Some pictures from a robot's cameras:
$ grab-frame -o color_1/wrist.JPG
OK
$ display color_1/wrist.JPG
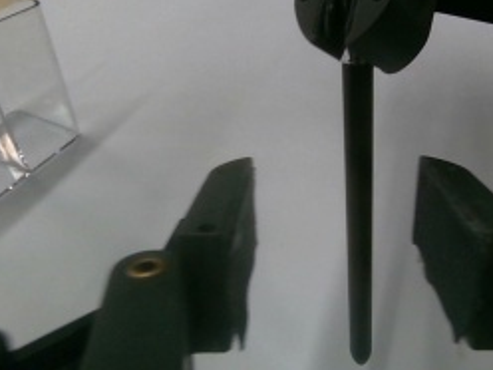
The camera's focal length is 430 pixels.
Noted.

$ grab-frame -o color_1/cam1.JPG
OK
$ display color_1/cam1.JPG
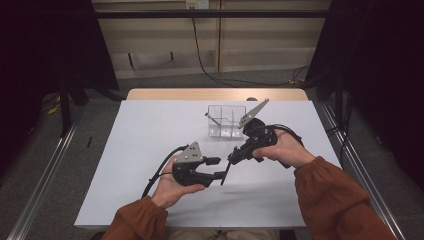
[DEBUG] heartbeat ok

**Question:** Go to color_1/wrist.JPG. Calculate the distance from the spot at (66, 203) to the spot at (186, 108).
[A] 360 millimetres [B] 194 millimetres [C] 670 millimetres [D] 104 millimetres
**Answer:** D

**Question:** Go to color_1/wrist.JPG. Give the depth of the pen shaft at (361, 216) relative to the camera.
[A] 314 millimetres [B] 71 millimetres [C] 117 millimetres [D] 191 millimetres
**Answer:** C

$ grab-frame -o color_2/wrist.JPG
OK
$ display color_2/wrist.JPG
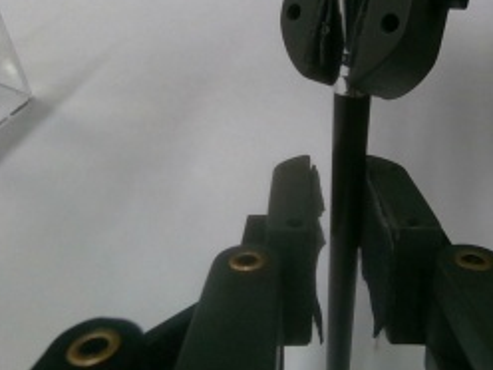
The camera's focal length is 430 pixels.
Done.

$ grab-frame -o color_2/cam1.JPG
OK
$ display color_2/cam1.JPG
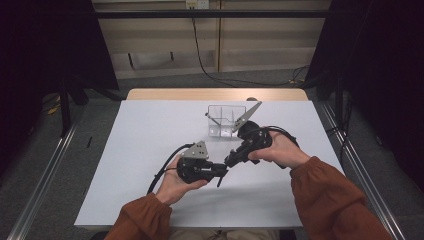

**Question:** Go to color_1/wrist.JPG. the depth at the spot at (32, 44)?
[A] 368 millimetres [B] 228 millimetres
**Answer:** B

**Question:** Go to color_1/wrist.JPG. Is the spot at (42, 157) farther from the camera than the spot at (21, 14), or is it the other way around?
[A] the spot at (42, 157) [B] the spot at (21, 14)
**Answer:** A

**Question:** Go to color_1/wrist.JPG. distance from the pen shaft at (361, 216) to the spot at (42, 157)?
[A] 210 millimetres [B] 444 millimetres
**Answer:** A

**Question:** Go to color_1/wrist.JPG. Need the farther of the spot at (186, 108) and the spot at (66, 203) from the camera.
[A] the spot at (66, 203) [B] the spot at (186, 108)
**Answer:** B

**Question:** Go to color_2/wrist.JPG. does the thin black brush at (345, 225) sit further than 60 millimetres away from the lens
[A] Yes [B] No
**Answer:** A

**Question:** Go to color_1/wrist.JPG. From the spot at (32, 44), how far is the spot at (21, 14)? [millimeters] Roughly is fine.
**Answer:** 16 millimetres.

